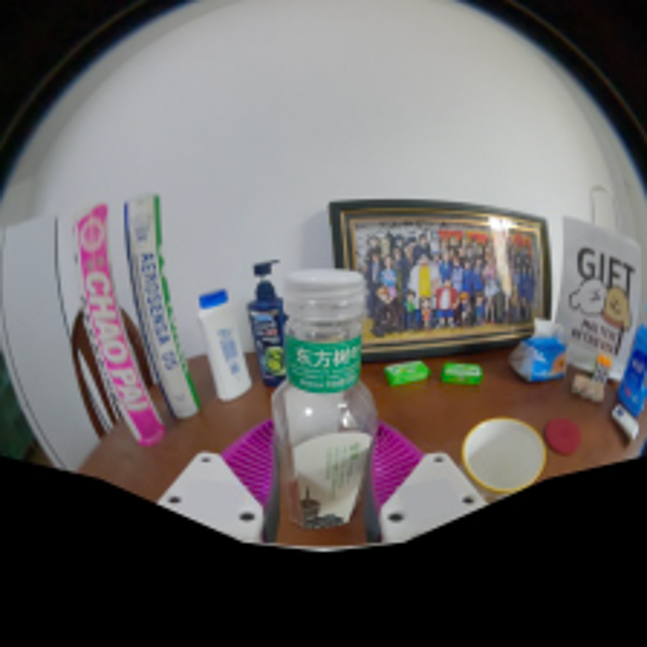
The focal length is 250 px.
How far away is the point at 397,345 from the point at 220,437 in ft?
1.29

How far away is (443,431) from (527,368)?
0.792 ft

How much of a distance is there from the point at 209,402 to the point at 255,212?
429 mm

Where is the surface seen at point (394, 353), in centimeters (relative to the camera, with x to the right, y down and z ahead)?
(14.8, 6.8, 52.3)

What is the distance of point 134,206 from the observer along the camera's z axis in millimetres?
267

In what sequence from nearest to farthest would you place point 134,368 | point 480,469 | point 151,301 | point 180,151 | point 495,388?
point 480,469, point 134,368, point 151,301, point 495,388, point 180,151

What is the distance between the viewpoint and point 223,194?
0.52 metres

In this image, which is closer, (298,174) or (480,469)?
(480,469)

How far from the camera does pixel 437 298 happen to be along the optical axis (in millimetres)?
508

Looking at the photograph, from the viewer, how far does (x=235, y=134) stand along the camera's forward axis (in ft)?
1.54

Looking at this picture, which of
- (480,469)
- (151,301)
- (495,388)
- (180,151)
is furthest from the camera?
(180,151)

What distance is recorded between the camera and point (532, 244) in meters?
0.47

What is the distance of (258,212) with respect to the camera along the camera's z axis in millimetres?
536

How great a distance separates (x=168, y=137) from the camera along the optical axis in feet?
1.49

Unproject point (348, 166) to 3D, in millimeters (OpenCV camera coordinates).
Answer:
(53, -358, 499)

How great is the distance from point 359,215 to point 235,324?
32.7cm

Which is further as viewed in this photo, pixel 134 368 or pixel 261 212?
pixel 261 212

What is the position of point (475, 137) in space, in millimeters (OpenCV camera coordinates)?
(411, -506, 443)

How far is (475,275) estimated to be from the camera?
19.45 inches

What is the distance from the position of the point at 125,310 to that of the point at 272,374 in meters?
0.57

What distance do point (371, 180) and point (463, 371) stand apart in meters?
0.46

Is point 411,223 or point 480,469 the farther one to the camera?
point 411,223

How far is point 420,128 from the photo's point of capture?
454 mm
